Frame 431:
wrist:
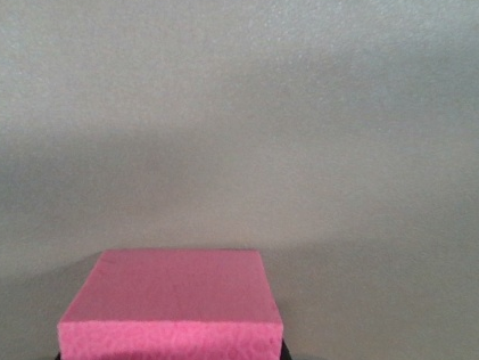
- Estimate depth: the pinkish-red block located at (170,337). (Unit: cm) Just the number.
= 11.0
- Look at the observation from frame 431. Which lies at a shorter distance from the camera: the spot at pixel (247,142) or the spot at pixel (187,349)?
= spot at pixel (187,349)
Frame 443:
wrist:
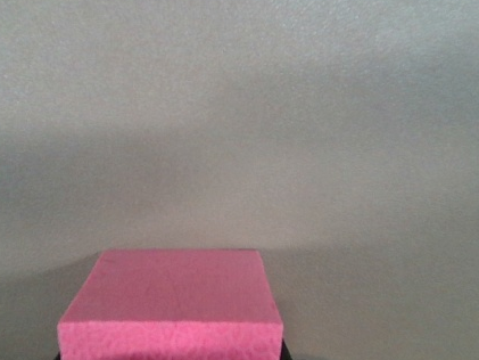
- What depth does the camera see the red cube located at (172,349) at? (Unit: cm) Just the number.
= 11.1
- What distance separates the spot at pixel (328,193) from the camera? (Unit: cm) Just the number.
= 17.1
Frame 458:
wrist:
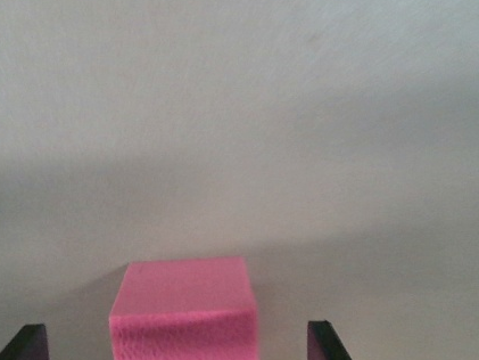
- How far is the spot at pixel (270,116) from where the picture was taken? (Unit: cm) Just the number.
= 21.9
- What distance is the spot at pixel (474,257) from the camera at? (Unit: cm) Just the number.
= 24.3
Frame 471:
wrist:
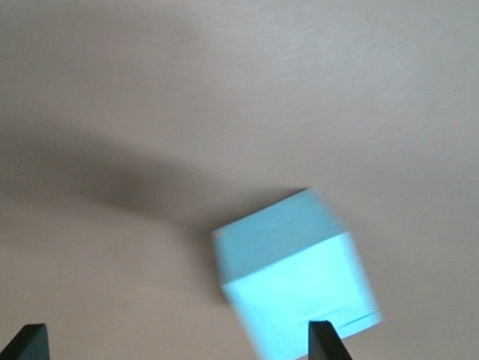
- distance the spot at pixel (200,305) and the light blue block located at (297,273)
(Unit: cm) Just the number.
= 9.0
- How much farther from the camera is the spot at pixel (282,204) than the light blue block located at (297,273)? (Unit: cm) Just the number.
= 4.3
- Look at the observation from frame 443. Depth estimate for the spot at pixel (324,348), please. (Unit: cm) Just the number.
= 18.7
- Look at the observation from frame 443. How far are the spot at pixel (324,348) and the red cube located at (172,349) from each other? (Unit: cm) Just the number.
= 9.6
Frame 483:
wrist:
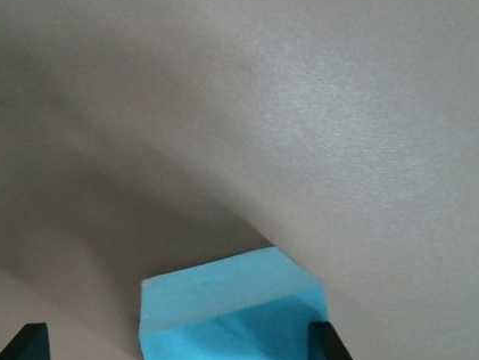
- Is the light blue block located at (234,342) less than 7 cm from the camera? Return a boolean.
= False
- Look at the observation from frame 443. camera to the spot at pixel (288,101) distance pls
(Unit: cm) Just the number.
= 16.1
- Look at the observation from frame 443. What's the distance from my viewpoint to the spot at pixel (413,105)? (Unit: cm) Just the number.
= 16.6
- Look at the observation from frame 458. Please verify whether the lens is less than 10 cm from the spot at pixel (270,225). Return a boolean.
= False
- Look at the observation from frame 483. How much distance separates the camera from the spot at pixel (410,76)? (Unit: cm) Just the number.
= 18.6
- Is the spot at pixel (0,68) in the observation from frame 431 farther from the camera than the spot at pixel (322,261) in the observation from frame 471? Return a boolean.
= False
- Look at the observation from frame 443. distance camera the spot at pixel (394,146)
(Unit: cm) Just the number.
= 16.9
